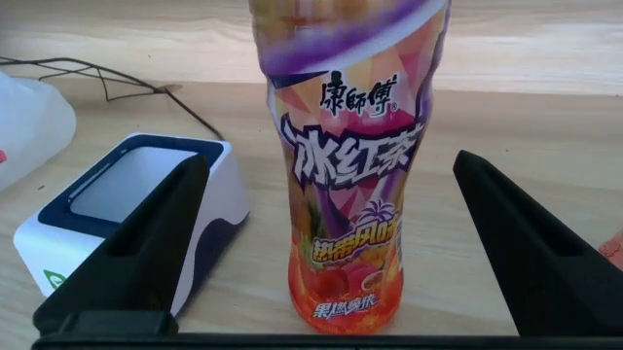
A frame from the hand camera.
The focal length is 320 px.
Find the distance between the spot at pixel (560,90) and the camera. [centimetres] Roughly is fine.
around 41 cm

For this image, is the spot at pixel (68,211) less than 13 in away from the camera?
yes

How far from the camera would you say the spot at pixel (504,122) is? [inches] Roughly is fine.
around 14 in

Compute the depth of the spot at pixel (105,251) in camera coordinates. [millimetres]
around 74 mm

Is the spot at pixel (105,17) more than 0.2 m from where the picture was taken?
yes

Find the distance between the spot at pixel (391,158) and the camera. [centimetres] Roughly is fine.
around 11 cm

